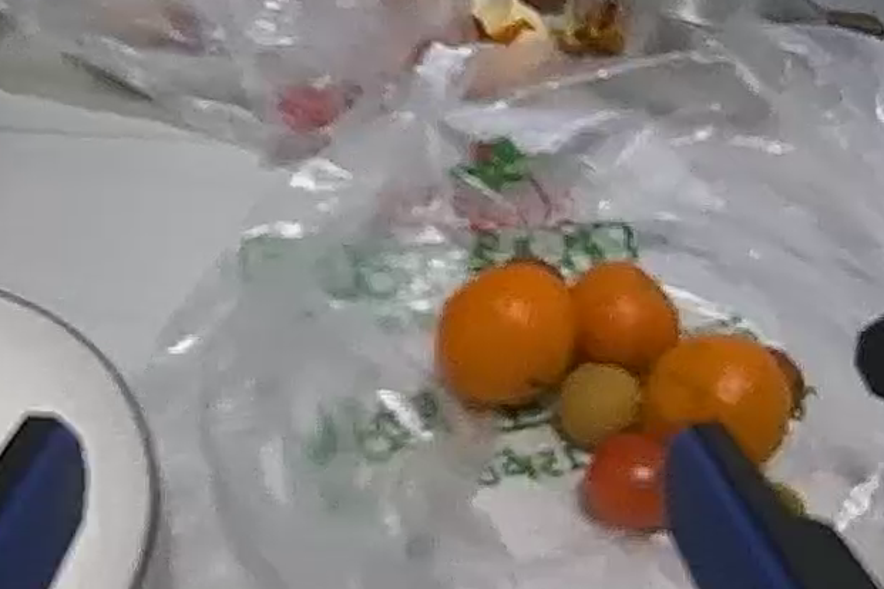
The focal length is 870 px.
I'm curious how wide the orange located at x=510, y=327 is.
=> Roughly 4.1 cm.
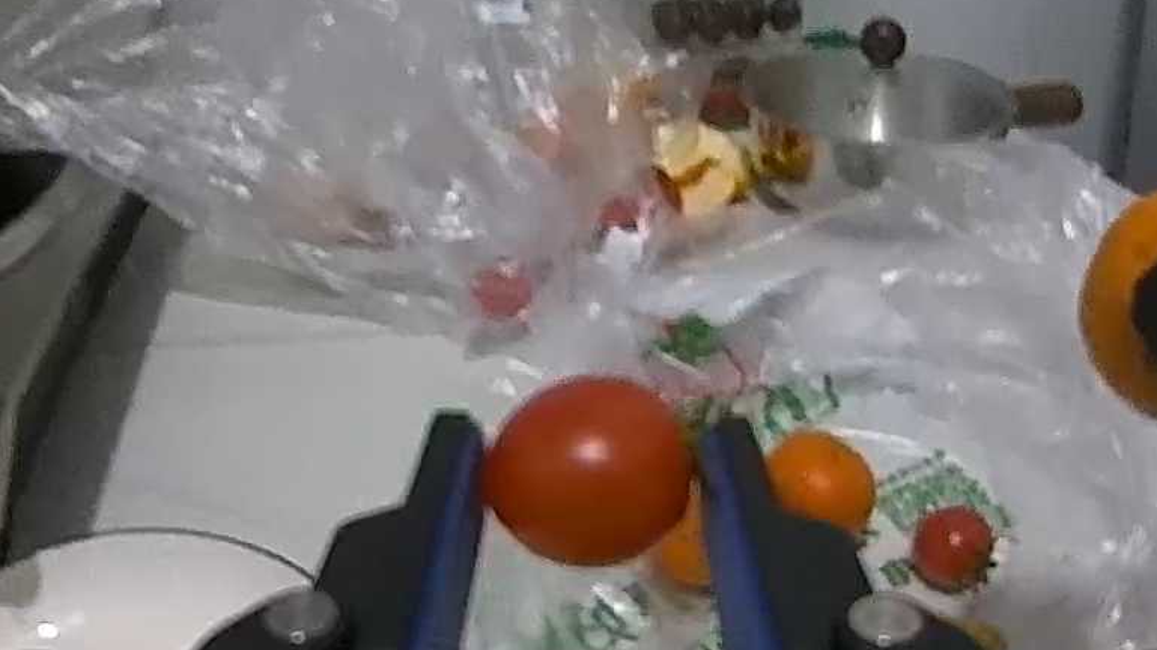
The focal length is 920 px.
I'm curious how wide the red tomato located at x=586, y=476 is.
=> Roughly 2.6 cm.
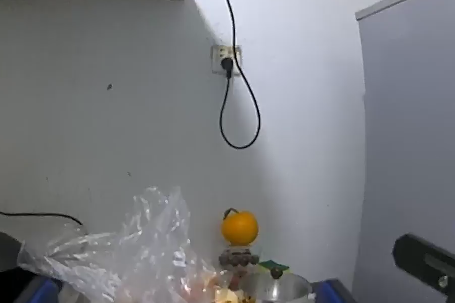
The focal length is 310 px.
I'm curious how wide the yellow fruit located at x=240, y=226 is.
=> Roughly 9.6 cm.
